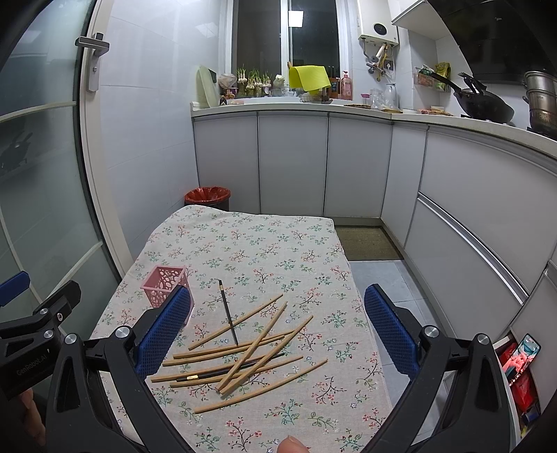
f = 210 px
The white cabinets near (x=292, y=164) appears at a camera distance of 47.4 in.
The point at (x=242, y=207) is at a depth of 53.2 in.
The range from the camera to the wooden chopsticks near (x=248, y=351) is 12.8 in.
